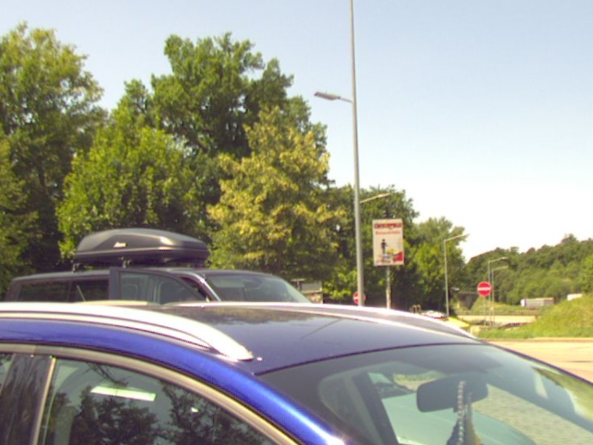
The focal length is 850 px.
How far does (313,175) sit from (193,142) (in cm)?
4969

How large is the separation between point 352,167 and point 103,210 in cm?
1241

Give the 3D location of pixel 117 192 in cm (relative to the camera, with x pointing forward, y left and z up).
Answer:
(3468, 737, 120)

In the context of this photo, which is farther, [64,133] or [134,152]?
[64,133]

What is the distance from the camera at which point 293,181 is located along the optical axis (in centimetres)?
2526

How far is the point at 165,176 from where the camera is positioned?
35.5 meters

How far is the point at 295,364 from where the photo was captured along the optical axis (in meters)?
2.52

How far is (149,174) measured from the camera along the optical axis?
1385 inches

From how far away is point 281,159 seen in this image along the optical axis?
24441 millimetres

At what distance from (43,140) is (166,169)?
1731 cm

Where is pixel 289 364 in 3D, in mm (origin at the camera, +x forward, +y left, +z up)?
(2570, 24, -418)

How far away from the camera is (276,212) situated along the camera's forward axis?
24.0 metres

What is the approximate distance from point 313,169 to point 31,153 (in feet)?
79.3

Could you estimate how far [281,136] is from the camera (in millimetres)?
25224

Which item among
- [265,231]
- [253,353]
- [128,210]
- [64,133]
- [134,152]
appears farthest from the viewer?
[64,133]

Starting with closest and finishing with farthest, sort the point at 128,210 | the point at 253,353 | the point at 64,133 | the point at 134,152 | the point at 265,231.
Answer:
1. the point at 253,353
2. the point at 265,231
3. the point at 128,210
4. the point at 134,152
5. the point at 64,133

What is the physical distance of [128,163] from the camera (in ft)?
115

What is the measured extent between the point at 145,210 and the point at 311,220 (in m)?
12.6

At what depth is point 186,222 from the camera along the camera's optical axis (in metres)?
36.1

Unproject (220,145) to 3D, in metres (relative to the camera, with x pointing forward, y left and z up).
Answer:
(71.70, 6.50, 6.22)

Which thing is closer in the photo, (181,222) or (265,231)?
(265,231)

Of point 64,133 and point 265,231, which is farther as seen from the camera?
point 64,133

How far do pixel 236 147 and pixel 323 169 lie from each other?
2020 inches
